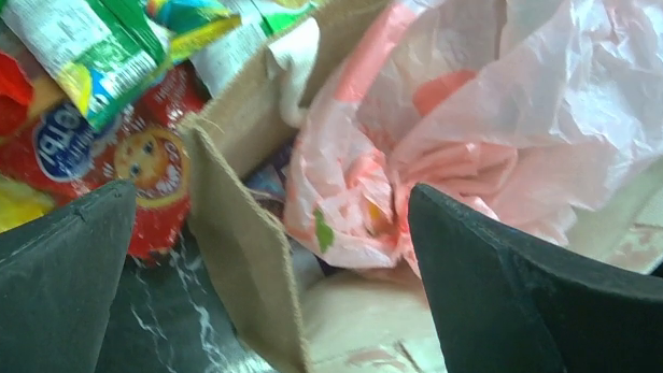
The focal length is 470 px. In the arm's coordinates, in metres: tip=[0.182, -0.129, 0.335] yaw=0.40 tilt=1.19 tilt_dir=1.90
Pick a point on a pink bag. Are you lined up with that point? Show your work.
Pink bag: at (511, 92)
Where the gripper would land if lowered straight down: (219, 248)
Error right in the picture ≈ 0.149 m
Error up in the picture ≈ 0.074 m
Picture right, in the arm's axes = (cos(yaw), sin(yaw)) = (cos(0.40), sin(0.40)) = (0.921, 0.389)
Picture up, in the arm's axes = (-sin(yaw), cos(yaw)) = (-0.389, 0.921)
Move = error right · picture right + error up · picture up = 0.149 · (0.921, 0.389) + 0.074 · (-0.389, 0.921) = (0.108, 0.126) m
Target = tip + move = (0.182, -0.129) + (0.108, 0.126) = (0.290, -0.003) m
Length of the move = √(0.108² + 0.126²) = 0.166 m
Lined up (within 0.02 m)? 0.166 ≥ 0.02, so no
